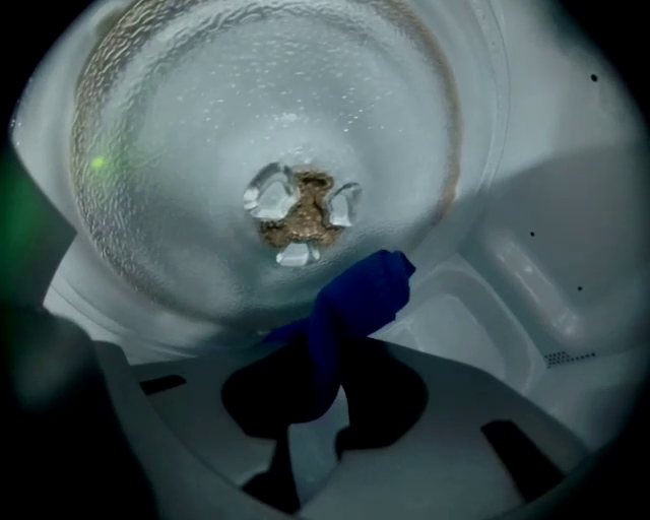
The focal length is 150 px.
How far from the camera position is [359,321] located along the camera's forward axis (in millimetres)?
92

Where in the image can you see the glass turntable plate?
(203,153)

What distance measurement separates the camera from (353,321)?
0.092m

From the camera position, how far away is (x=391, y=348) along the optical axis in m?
0.074

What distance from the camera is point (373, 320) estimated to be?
0.299 feet

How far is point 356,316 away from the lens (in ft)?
0.301

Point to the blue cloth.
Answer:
(358, 297)

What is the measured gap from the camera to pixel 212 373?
0.047 metres

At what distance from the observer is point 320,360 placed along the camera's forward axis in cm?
8.4
